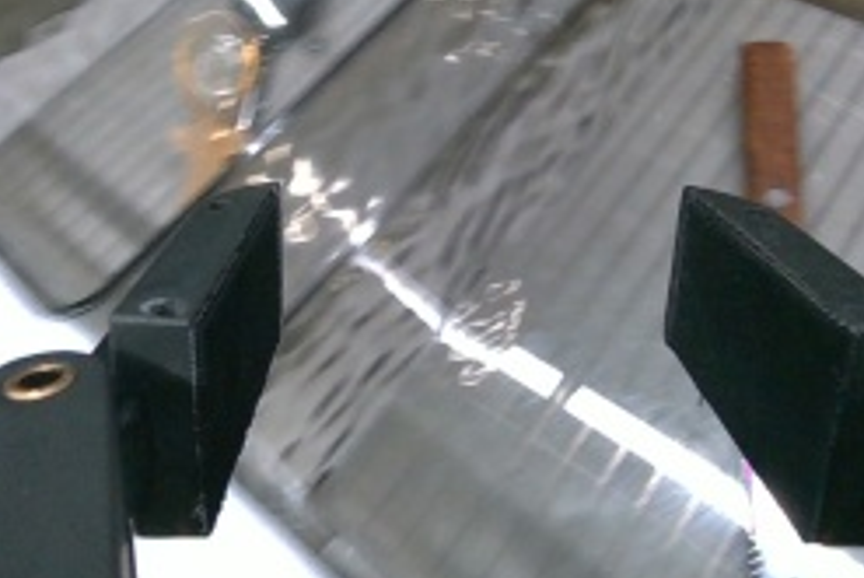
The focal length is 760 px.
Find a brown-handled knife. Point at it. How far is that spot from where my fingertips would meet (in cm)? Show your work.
Where the fingertips would meet: pixel (461, 227), depth ~ 11.2 cm
Brown-handled knife: pixel (771, 134), depth ~ 23.7 cm
Forward = object depth - fingertip depth = 23.7 - 11.2 = 12.5 cm
Right of the fingertips ~ 10.7 cm
Down from the fingertips ~ -2.1 cm
Straight-line distance = sqrt(forward**2 + right**2 + down**2) = sqrt(12.5**2 + 10.7**2 + (-2.1)**2) = 16.6 cm
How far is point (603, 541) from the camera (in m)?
0.186
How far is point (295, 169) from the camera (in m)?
0.192
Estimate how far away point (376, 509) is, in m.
0.199
